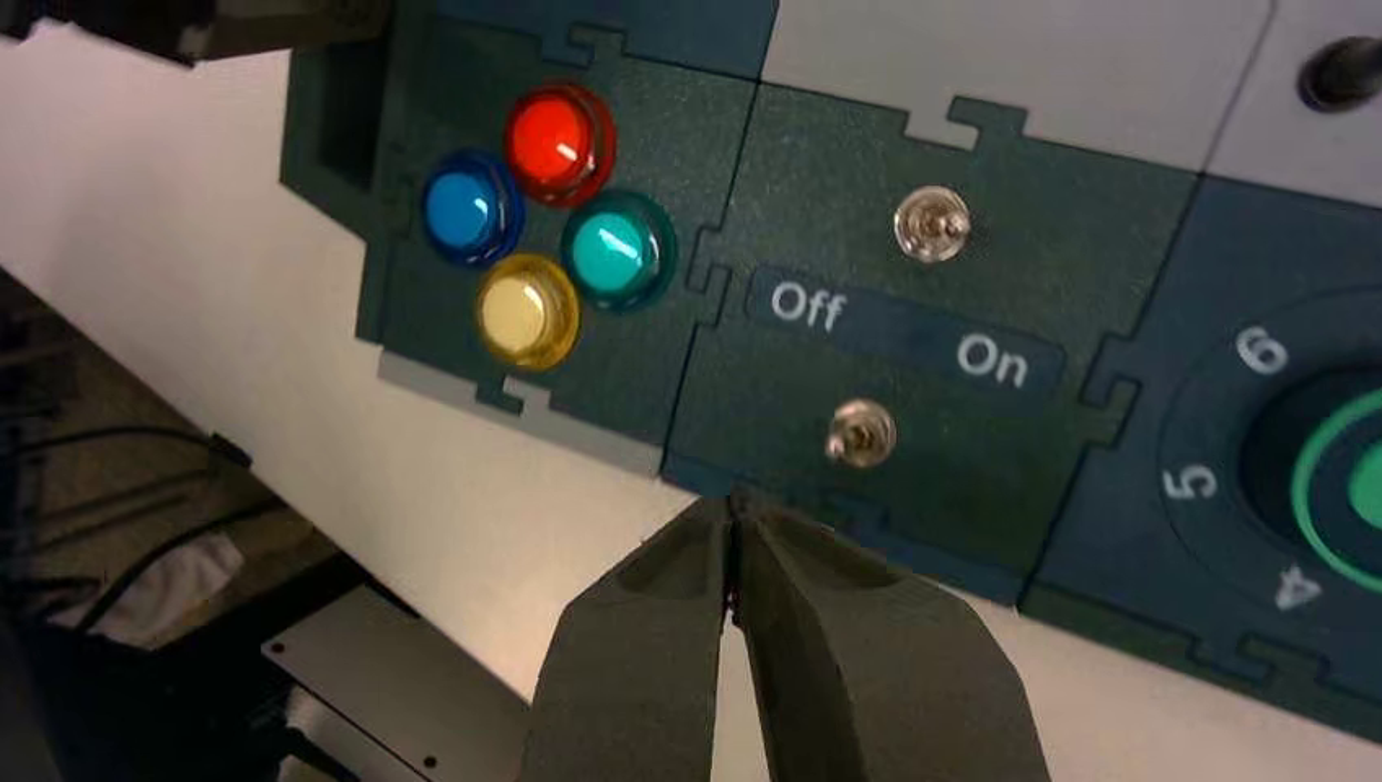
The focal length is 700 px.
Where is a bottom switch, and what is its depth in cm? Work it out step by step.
Location: (861, 434)
Edge pixels: (830, 423), (895, 444)
Size in pixels = sqrt((895 - 830)**2 + (444 - 423)**2) = 68 px
Physical size ~ 1.7 cm
Depth = focal length * physical size / size in pixels = 700 * 1.7 / 68 = 17.5 cm
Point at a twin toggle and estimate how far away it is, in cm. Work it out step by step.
Location: (933, 222)
Edge pixels: (893, 224), (970, 224)
Size in pixels = 970 - 893 = 77 px
Physical size ~ 1.7 cm
Depth = focal length * physical size / size in pixels = 700 * 1.7 / 77 = 15.5 cm
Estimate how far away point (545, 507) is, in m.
0.318
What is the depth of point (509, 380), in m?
0.207
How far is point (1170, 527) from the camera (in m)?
0.160
